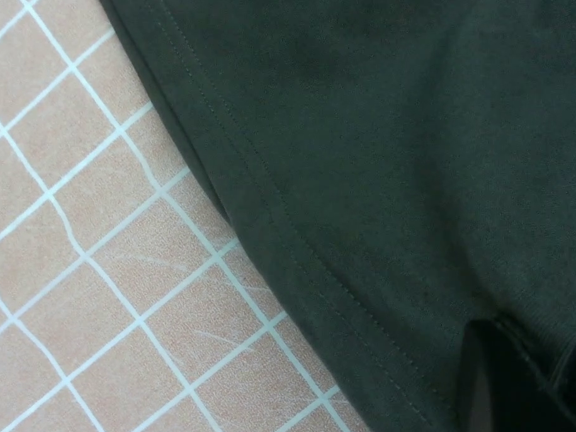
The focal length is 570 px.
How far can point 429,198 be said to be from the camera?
8.06 inches

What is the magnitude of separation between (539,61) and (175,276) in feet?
0.583

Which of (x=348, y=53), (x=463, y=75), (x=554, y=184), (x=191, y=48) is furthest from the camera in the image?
(x=191, y=48)

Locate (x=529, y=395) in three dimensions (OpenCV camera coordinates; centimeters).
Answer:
(3.7, 2.8, 8.7)

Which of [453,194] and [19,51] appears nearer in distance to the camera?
[453,194]

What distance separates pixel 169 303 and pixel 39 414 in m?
0.087

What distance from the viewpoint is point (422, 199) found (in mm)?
206

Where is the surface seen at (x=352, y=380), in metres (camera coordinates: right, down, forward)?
(0.024, 0.060, 0.208)

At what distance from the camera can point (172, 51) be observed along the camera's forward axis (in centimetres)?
26.0

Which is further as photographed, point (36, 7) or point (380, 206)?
point (36, 7)

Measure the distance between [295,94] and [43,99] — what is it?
13.0cm

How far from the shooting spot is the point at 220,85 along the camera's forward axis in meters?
0.252

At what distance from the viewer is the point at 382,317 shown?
203mm

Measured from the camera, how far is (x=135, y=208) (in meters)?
0.271

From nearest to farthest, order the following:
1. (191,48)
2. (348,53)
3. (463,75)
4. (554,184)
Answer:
(554,184) → (463,75) → (348,53) → (191,48)

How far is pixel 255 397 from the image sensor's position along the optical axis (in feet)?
0.847

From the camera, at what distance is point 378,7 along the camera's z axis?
0.231m

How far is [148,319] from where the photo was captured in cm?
26.9

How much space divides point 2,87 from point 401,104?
198mm

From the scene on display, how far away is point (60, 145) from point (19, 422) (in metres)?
0.138

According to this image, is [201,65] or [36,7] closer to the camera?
[201,65]

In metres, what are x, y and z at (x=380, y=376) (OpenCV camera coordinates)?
(0.033, 0.057, 0.202)

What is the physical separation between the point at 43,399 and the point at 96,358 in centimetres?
3.5
